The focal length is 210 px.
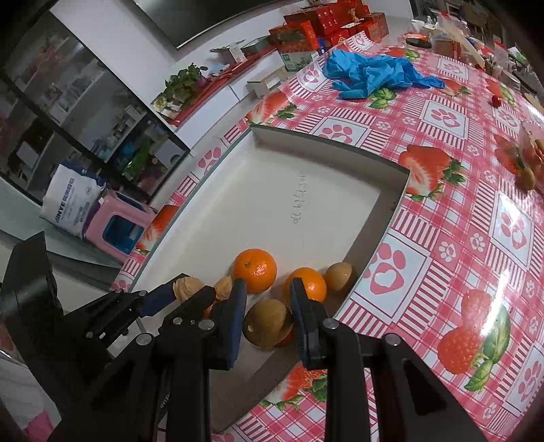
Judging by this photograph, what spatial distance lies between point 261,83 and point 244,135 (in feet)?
4.558

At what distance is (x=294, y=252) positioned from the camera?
0.193 metres

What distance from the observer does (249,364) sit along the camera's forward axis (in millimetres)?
164

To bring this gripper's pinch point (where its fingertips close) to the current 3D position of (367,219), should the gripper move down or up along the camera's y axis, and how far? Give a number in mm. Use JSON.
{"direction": "up", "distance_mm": 49}

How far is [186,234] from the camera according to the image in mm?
259

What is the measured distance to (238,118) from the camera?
144.5cm

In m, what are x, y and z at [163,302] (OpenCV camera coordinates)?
(-0.088, 0.060, 0.156)

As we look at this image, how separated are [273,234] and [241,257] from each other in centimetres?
4.8

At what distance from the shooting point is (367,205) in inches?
7.11

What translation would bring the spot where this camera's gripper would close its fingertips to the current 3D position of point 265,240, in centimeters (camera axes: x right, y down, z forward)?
(-0.2, -2.9, 8.2)

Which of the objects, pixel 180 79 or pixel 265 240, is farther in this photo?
pixel 180 79

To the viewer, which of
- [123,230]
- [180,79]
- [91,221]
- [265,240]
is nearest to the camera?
[265,240]

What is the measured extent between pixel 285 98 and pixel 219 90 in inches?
50.85

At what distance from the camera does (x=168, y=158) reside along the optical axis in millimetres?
1298

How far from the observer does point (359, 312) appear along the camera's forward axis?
0.493ft

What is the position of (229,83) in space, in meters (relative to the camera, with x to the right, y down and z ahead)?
(-0.271, -1.096, 1.236)

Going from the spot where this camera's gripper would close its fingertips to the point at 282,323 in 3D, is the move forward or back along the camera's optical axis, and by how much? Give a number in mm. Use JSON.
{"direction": "back", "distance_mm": 29}

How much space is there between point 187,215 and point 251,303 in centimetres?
13.8

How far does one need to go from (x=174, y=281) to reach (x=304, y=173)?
0.570ft

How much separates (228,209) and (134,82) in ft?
5.115

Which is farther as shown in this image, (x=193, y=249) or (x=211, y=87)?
(x=211, y=87)

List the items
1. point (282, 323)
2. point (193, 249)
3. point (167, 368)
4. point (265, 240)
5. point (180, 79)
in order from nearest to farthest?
point (167, 368), point (282, 323), point (265, 240), point (193, 249), point (180, 79)

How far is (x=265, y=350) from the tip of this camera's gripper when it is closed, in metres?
0.077

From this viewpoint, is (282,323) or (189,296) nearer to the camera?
(282,323)

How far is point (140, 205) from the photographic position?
1126mm

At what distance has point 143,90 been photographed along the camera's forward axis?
1061 millimetres

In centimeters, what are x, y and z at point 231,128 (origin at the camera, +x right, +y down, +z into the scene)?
(-4.9, -14.6, 26.4)
